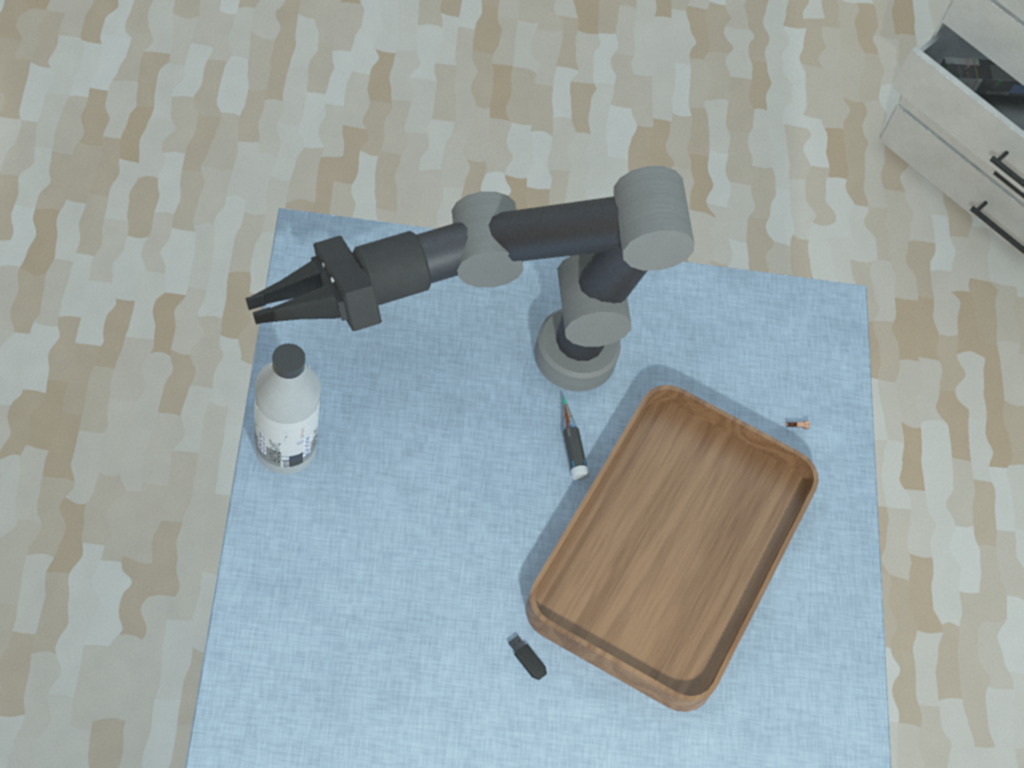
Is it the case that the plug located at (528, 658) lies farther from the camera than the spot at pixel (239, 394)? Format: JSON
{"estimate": false}
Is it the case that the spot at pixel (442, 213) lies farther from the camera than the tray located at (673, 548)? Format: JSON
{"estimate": true}
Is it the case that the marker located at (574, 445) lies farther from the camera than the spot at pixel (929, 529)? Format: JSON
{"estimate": false}
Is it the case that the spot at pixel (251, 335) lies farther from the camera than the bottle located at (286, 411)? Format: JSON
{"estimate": true}
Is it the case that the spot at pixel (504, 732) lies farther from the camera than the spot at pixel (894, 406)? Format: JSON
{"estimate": false}
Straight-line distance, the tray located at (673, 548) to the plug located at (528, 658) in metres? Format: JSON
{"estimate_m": 0.19}
